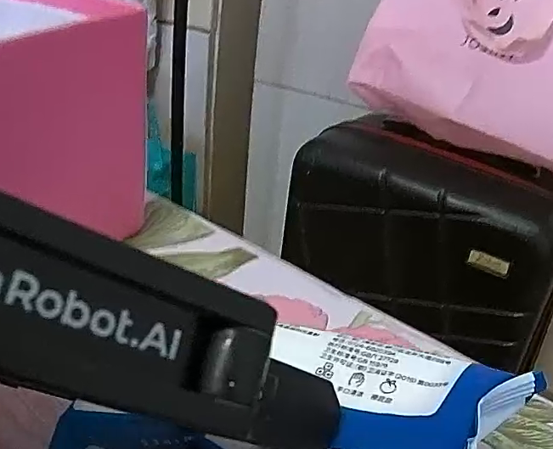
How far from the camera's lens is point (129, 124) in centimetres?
27.4

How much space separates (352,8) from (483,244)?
425 millimetres

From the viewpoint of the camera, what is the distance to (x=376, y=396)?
5.44 inches

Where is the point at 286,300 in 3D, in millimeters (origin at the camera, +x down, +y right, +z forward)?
(32, 4, 269)

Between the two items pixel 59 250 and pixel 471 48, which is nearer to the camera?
pixel 59 250

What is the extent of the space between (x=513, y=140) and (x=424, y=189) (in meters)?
0.119

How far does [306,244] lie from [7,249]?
75.7 cm

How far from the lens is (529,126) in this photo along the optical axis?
674mm

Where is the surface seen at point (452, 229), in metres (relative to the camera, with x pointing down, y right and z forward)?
(0.003, 0.198, 0.698)

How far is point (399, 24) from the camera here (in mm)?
752

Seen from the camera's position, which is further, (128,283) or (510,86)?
(510,86)

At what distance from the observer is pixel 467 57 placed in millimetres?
711

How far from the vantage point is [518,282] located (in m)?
0.678

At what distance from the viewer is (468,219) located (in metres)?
0.687

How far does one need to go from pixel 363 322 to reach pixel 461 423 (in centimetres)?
13.4

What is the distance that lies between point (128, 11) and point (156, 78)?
1.087m

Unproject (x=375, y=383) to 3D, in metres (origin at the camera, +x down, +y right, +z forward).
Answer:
(0.037, 0.023, 0.142)

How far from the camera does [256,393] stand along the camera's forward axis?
92mm

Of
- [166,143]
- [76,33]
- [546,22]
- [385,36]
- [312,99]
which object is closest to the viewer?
[76,33]

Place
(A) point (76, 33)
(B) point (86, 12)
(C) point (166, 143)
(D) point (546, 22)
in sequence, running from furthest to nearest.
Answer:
(C) point (166, 143) → (D) point (546, 22) → (B) point (86, 12) → (A) point (76, 33)

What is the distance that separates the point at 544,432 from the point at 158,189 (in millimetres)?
913

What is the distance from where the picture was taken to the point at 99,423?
16.1 centimetres

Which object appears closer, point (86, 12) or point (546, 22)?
point (86, 12)
